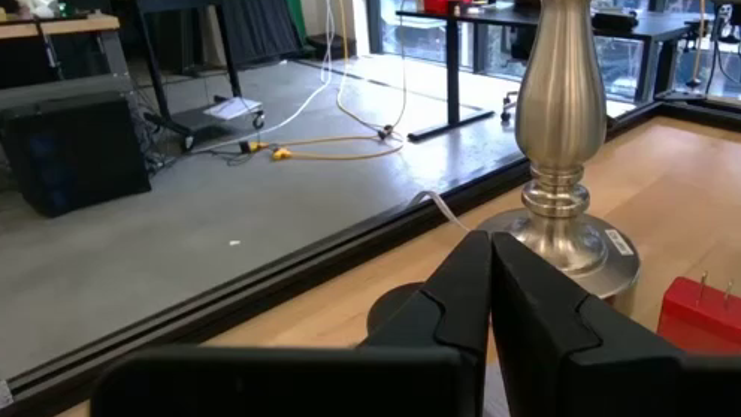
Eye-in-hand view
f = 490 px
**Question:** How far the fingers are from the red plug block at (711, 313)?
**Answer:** roughly 21.5cm

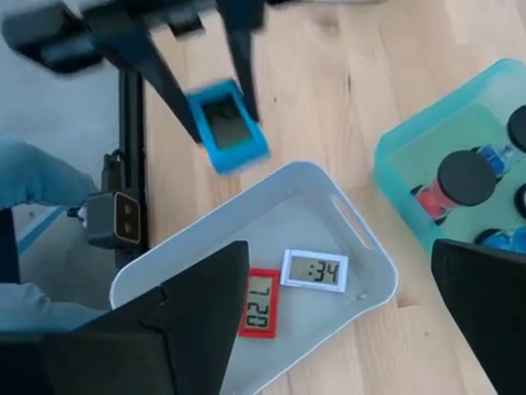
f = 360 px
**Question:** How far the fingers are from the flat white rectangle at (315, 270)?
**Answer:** roughly 24.1cm

